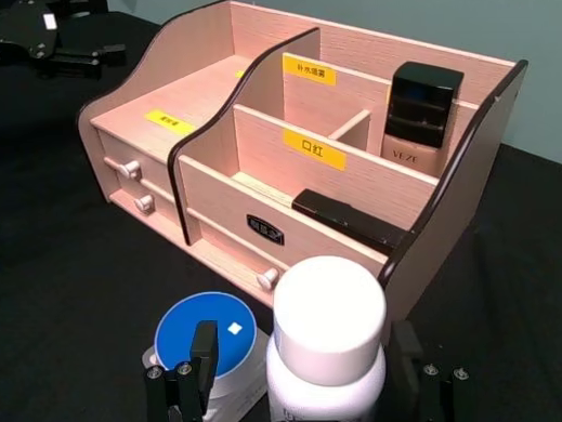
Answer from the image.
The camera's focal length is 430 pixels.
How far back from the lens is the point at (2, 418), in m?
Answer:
0.252 m
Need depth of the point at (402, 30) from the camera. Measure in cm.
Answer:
47.5 cm
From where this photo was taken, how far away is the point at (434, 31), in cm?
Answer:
45.1 cm
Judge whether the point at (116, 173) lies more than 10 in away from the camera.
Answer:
yes
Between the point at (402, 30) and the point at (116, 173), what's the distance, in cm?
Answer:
34.5 cm
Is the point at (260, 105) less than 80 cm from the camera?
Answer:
yes
